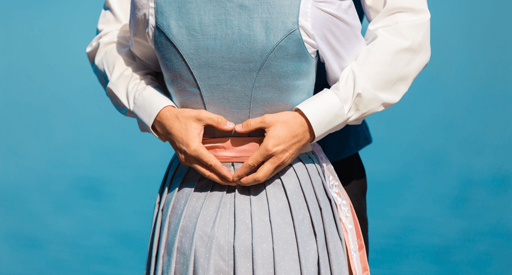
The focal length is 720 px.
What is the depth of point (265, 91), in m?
1.216
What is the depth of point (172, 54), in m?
1.198
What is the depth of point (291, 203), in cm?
123.7
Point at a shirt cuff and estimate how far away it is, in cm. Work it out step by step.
Pixel: (324, 113)
Edge pixels: (314, 95), (334, 131)
Size in the image = sqrt((334 - 314)^2 + (131 - 95)^2) = 41 px
Physical size: about 7.0 cm
Depth = focal length * physical size / size in the image = 720 * 7.0 / 41 = 122.9 cm
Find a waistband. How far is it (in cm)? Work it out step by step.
Pixel: (236, 147)
Edge pixels: (206, 148), (312, 148)
Size in the image = 312 - 206 = 106 px
Physical size: about 18.6 cm
Depth = focal length * physical size / size in the image = 720 * 18.6 / 106 = 126.3 cm
